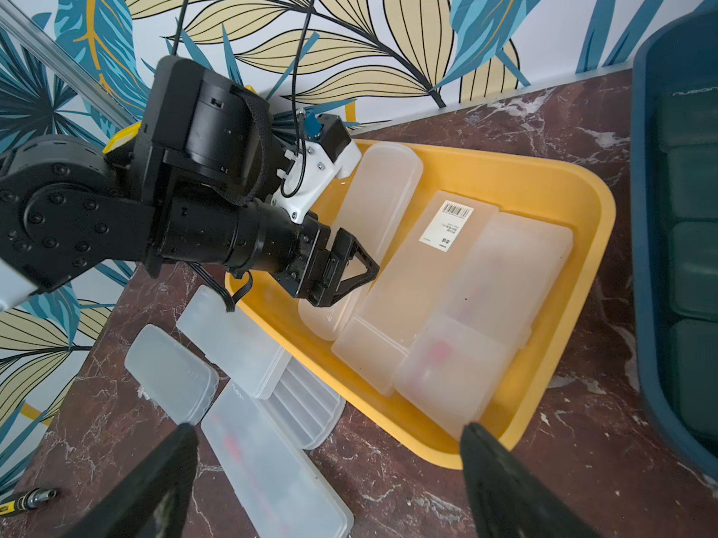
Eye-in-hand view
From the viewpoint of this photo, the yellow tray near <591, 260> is 23.1 centimetres away.
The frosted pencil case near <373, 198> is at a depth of 34.1 centimetres.
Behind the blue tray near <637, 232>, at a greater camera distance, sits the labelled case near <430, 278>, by 9.1 centimetres.
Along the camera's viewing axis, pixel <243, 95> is 18.7 centimetres out.
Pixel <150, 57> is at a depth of 51.9 centimetres.
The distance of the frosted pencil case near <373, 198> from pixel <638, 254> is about 21.4 centimetres.
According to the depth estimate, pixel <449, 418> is 25.7 centimetres from the camera.
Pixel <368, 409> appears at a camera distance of 24.3 centimetres.
